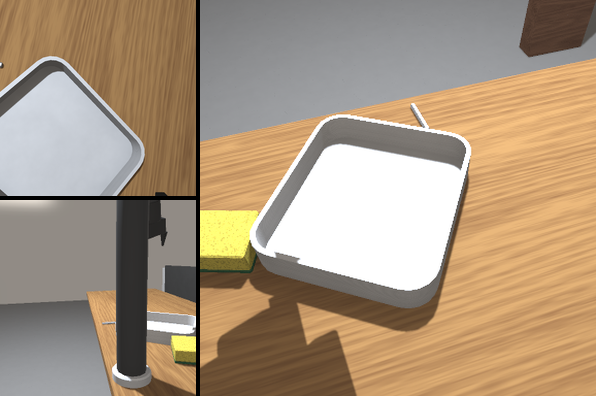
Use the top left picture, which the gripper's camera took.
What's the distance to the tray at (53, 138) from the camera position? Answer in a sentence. The distance from the camera to the tray at (53, 138) is 15.4 in.
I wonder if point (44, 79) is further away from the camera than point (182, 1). No
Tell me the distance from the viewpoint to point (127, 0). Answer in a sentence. Judging by eye, point (127, 0) is 18.4 in from the camera.
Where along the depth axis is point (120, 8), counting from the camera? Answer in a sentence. Point (120, 8) has a depth from the camera of 18.2 in.
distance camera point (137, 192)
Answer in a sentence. In camera coordinates, point (137, 192) has a depth of 16.8 in.
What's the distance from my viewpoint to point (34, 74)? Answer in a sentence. The estimated depth of point (34, 74) from the camera is 15.5 in.
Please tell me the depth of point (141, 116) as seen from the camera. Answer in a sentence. Judging by eye, point (141, 116) is 17.6 in from the camera.
